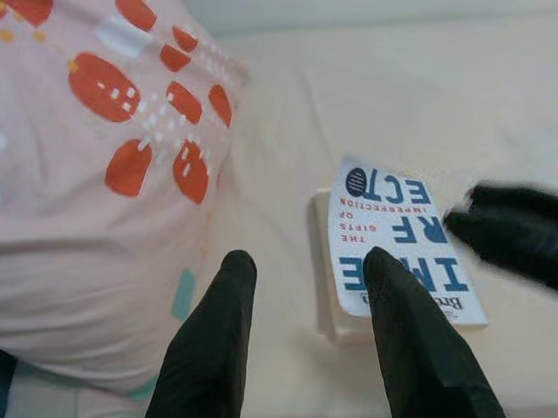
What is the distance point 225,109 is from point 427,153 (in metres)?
0.291

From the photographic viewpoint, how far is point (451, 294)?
330 mm

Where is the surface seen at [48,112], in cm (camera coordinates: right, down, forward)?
(-17.0, -7.1, 25.5)

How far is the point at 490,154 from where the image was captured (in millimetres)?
465

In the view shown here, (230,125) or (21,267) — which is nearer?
(21,267)

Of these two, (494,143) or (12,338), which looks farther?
(494,143)

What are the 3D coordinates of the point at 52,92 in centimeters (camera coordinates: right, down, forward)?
(-17.2, -8.9, 26.4)

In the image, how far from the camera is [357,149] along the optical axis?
0.509 meters

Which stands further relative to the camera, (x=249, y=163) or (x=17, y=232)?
(x=249, y=163)

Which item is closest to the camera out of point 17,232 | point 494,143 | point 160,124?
point 17,232

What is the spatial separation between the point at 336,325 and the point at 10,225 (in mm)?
268

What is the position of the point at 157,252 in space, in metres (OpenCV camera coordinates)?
(-0.110, 0.039, 0.314)

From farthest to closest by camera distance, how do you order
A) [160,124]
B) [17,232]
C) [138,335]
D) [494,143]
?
[494,143] → [160,124] → [138,335] → [17,232]

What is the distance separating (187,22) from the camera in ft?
1.648

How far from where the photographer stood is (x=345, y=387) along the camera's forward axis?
0.306 meters

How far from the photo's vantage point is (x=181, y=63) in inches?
17.08

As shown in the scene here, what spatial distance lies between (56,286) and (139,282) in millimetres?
62

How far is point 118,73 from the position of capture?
13.19 inches

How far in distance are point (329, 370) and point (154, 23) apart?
43.3cm

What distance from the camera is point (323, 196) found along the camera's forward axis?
445 millimetres

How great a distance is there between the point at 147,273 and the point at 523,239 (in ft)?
0.887

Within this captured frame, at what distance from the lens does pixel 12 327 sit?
0.798ft

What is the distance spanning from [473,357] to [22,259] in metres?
0.266
